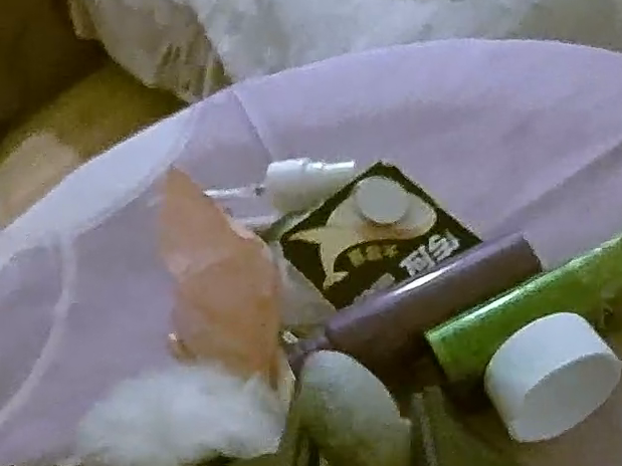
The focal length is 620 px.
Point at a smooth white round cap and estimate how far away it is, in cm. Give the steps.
Pixel: (555, 370)
Opposite edges: (497, 411), (603, 340)
Apparent span = √((603 − 497)² + (411 − 340)²) = 128 px
Actual span ≈ 3.6 cm
Distance from the camera = focal length × actual span ÷ apparent span = 620 × 3.6 ÷ 128 = 17.4 cm
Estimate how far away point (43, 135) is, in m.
1.70
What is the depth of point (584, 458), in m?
0.17
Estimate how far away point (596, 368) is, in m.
0.16
